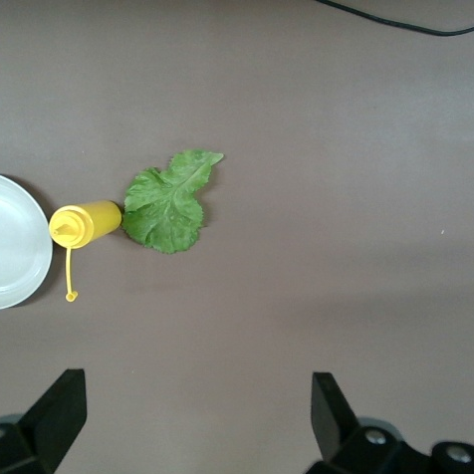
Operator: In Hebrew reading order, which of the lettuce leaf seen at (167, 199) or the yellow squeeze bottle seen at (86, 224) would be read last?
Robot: the yellow squeeze bottle
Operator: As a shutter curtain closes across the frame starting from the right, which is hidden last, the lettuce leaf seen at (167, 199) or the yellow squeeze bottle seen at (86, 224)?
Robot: the yellow squeeze bottle
